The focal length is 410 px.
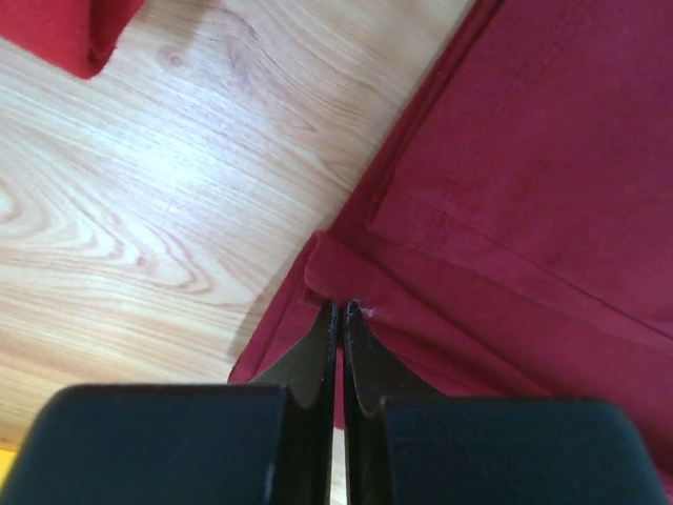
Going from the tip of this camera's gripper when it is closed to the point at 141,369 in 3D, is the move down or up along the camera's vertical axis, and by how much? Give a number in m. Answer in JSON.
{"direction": "down", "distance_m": 0.030}

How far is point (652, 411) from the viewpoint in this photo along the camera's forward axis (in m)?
0.206

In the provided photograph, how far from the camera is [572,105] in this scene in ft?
0.438

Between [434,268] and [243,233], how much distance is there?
0.074m

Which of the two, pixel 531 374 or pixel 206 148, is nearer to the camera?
pixel 206 148

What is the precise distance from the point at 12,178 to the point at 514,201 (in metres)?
0.175

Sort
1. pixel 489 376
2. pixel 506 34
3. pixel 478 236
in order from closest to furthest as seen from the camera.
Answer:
pixel 506 34
pixel 478 236
pixel 489 376

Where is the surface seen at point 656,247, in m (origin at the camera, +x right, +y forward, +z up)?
(0.122, 0.158, 0.003)

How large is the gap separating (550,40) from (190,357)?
17.8 centimetres

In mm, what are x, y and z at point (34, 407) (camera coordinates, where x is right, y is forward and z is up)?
(-143, 187, -70)

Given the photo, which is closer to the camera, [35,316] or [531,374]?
[35,316]

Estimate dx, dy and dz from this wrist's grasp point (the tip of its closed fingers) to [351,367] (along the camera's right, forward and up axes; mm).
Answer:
(3, -62, -3)

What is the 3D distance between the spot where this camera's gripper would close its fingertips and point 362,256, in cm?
2.3

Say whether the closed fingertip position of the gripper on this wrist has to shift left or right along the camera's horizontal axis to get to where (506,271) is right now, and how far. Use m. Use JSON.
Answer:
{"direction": "right", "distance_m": 0.064}

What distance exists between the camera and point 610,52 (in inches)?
4.99

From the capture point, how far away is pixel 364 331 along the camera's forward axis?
11.3 cm

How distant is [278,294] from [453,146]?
8.5 cm

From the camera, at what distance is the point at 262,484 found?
0.095 feet

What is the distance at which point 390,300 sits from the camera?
6.37 inches

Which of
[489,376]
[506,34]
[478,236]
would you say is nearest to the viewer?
[506,34]

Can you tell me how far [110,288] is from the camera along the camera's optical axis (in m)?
0.160

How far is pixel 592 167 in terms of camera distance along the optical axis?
143mm

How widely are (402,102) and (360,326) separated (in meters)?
0.073

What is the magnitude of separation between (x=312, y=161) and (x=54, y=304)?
0.390ft

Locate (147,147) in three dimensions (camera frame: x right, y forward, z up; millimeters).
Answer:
(-65, 136, 36)

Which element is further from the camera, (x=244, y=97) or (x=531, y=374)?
(x=531, y=374)

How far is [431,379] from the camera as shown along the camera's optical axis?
0.595 ft
